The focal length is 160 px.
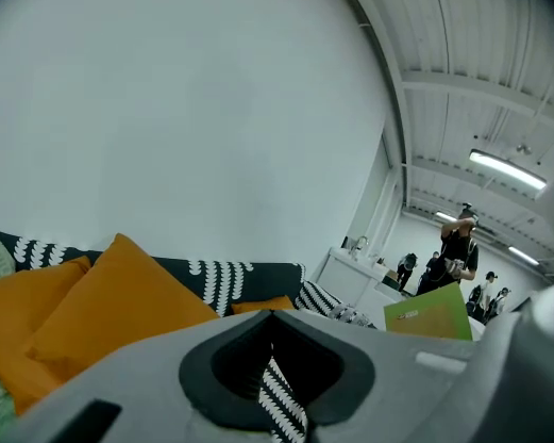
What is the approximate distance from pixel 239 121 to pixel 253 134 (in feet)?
0.24

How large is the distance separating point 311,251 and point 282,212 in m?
0.50

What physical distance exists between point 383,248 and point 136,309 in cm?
536.2

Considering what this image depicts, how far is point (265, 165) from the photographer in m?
0.67

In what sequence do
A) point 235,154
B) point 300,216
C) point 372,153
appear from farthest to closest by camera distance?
point 372,153
point 300,216
point 235,154

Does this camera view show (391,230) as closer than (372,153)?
No

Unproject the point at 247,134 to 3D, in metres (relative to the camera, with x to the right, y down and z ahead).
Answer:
(-0.110, -0.331, 0.568)

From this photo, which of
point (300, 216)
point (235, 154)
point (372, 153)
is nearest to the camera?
point (235, 154)

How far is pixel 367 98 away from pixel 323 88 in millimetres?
708

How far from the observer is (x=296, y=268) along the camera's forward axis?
101.9 cm

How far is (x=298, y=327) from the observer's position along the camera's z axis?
77 millimetres

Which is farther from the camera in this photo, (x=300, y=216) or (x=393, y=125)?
(x=393, y=125)

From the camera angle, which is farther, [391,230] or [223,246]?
[391,230]

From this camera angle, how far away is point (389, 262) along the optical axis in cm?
459.4

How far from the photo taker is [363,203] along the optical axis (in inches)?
87.96

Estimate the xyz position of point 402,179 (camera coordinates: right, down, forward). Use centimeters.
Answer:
(300.1, -104.8, 327.7)

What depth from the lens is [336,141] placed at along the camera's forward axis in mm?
975

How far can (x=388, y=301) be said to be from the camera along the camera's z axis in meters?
1.06

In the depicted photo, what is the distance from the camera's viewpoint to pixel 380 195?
2.85m

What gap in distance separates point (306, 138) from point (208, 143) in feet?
1.68

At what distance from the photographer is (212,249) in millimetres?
610

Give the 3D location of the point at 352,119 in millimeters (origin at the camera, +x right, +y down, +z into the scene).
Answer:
(561, -762, 1041)

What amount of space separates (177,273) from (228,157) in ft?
1.47
